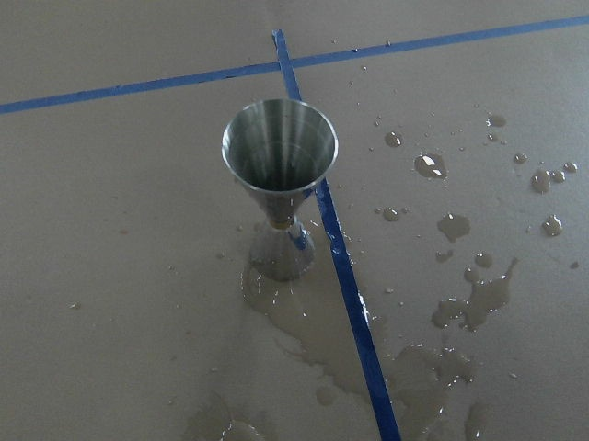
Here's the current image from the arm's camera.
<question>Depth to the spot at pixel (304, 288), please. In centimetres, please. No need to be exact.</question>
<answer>It's roughly 27 centimetres from the lens.</answer>
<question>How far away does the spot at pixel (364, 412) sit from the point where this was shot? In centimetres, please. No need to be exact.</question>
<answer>Around 24 centimetres.</answer>
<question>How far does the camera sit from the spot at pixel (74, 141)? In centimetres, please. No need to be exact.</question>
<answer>About 32 centimetres from the camera.</answer>
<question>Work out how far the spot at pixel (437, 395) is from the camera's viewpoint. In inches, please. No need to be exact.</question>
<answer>It's 10 inches away.</answer>
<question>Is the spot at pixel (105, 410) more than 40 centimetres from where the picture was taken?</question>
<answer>No.</answer>
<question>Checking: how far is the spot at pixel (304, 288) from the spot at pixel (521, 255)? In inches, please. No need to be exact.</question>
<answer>6 inches or so.</answer>
